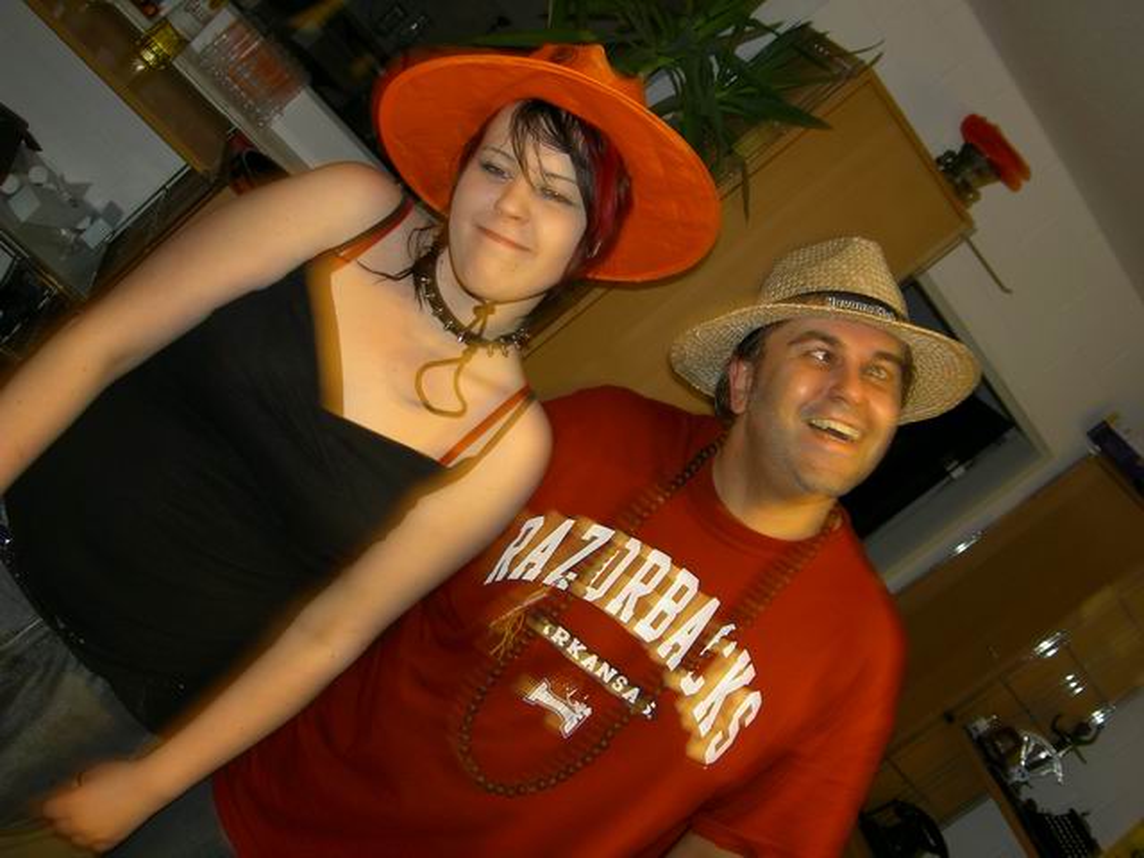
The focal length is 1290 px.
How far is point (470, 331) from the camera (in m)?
1.170
